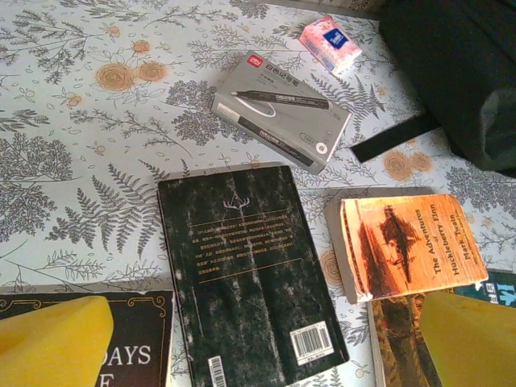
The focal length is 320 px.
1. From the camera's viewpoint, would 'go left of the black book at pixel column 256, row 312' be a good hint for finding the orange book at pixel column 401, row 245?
No.
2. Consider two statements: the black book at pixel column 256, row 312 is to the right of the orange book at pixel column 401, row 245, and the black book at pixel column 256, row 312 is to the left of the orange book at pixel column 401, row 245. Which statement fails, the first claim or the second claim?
The first claim.
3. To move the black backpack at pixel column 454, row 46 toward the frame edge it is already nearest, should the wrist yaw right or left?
Left.
